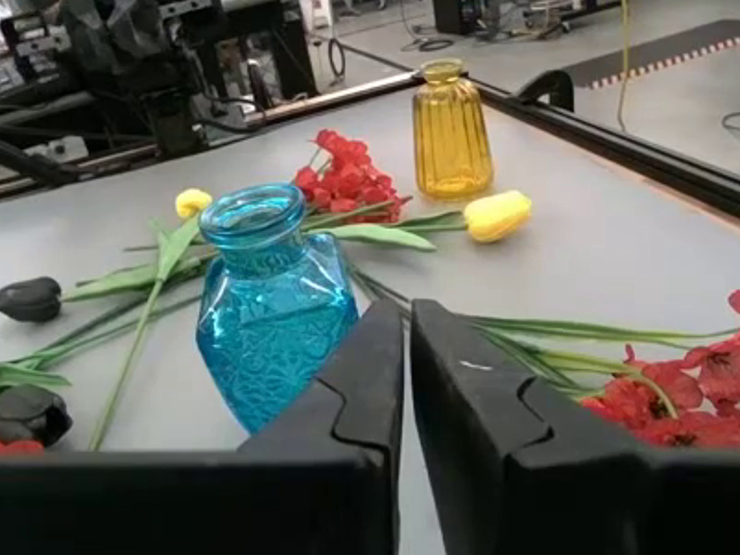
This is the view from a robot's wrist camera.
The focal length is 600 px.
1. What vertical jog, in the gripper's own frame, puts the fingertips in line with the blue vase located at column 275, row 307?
6.1 cm down.
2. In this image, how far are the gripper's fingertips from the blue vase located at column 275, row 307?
Roughly 14.4 cm.
